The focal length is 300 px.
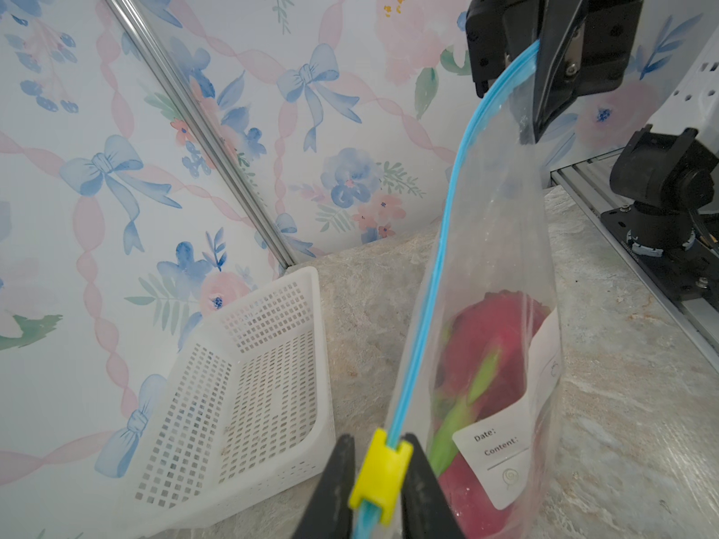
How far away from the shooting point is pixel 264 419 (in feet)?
1.557

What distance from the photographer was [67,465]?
413mm

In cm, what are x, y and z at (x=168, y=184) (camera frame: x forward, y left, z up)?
(64.0, 38.2, 16.0)

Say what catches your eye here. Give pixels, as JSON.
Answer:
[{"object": "pink-red dragon fruit", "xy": [480, 355]}, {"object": "white paper label", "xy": [508, 444]}]

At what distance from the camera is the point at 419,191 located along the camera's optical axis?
0.734 m

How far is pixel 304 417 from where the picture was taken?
0.444 m

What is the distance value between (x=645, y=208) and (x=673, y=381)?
207mm

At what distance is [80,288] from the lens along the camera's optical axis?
0.476m

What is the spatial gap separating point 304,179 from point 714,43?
692 mm

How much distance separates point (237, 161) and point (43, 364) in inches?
20.23

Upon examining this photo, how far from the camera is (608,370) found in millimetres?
320

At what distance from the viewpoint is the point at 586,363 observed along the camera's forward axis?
13.18 inches

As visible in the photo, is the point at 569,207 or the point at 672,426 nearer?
the point at 672,426

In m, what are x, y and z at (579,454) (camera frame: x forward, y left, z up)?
(0.278, -0.215, -0.169)

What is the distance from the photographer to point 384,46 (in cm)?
58.3

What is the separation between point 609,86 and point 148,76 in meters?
0.800

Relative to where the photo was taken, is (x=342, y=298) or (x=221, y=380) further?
(x=342, y=298)

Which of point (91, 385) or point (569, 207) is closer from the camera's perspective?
point (91, 385)
